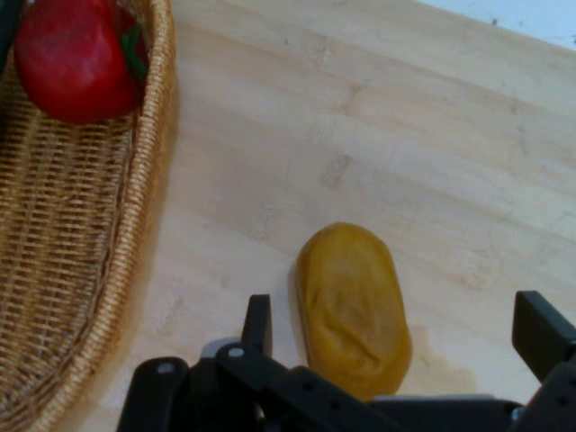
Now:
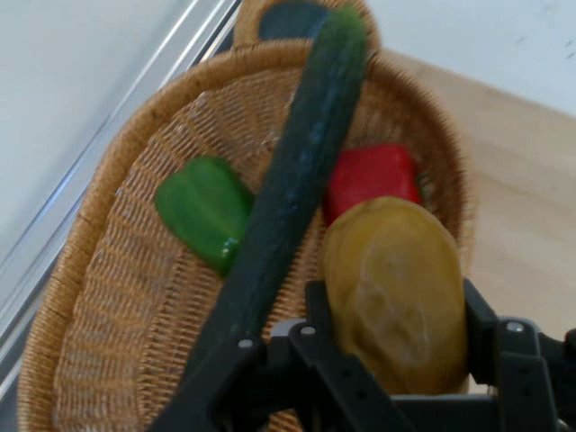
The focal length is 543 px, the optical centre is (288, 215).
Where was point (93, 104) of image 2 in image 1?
out of view
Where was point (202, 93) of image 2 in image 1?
out of view
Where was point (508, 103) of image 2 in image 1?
out of view
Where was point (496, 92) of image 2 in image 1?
out of view
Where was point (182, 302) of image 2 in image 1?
out of view
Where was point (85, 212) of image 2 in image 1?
out of view
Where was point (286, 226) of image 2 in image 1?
out of view
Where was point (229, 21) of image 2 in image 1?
out of view
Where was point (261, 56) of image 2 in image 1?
out of view
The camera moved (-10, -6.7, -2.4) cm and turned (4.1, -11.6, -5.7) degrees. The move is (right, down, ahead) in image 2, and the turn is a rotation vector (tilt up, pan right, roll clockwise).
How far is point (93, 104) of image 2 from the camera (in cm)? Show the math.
Match in image 1: out of view, so can't triangulate
Estimated depth: about 52.3 cm
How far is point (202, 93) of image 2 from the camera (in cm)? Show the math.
Match in image 1: out of view, so can't triangulate
Estimated depth: about 44.2 cm
